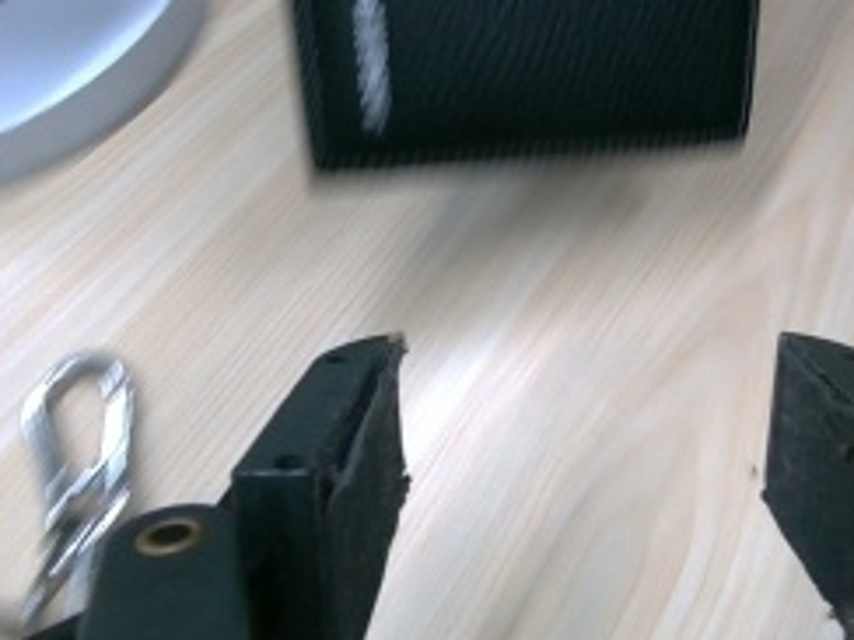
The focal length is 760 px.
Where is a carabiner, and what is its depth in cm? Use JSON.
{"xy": [78, 456], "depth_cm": 17.0}
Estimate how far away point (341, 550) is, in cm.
7.4
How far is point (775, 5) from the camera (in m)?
0.254
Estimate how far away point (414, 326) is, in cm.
18.9
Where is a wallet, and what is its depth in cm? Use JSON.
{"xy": [523, 29], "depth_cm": 14.2}
